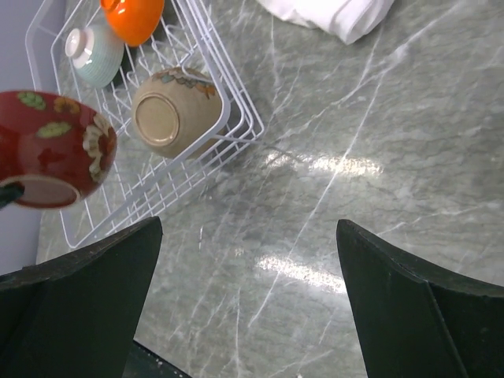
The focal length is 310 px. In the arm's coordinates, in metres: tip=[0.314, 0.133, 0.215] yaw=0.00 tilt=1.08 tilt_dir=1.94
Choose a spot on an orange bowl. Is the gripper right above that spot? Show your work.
Orange bowl: at (134, 19)
Spot straight below the gripper: (366, 221)
Offset right in the picture ≈ -0.311 m
Offset up in the picture ≈ 0.297 m
Picture right, in the arm's axes = (cos(yaw), sin(yaw)) = (cos(0.00), sin(0.00)) = (1.000, 0.000)
Picture up, in the arm's axes = (-sin(yaw), cos(yaw)) = (0.000, 1.000)
Move = offset right · picture right + offset up · picture up = -0.311 · (1.000, 0.000) + 0.297 · (0.000, 1.000) = (-0.311, 0.297) m
Goal = tip + move = (0.314, 0.133) + (-0.311, 0.297) = (0.003, 0.430) m
Length of the move = √((-0.311)² + 0.297²) = 0.430 m
Lined up (within 0.02 m)? 0.430 ≥ 0.02, so no
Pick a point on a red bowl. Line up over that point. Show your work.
Red bowl: at (58, 145)
Spot straight below the gripper: (366, 221)
Offset right in the picture ≈ -0.173 m
Offset up in the picture ≈ 0.059 m
Picture right, in the arm's axes = (cos(yaw), sin(yaw)) = (cos(0.00), sin(0.00)) = (1.000, 0.000)
Picture up, in the arm's axes = (-sin(yaw), cos(yaw)) = (0.000, 1.000)
Move = offset right · picture right + offset up · picture up = -0.173 · (1.000, 0.000) + 0.059 · (0.000, 1.000) = (-0.173, 0.059) m
Goal = tip + move = (0.314, 0.133) + (-0.173, 0.059) = (0.141, 0.192) m
Length of the move = √((-0.173)² + 0.059²) = 0.183 m
Lined up before moving (within 0.02 m)? 0.183 ≥ 0.02, so no
